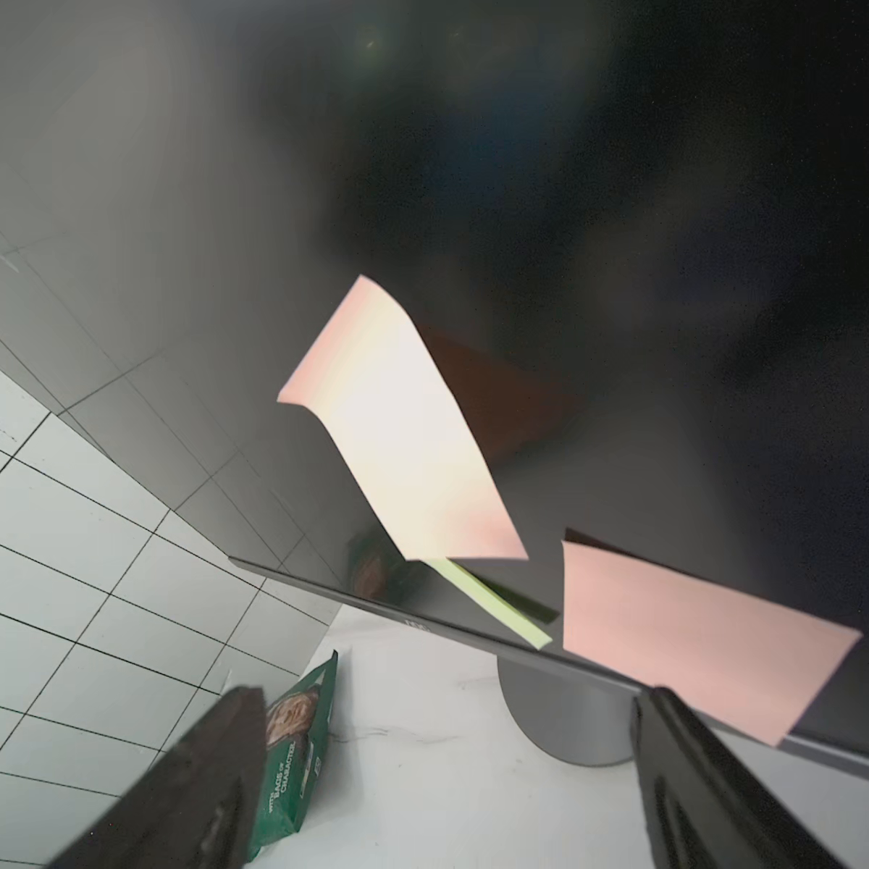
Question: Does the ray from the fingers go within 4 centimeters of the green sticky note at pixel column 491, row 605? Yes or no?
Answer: No.

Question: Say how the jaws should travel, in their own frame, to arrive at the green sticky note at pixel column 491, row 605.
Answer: 1.7 centimeters right / 8.1 centimeters down / 10.9 centimeters forward.

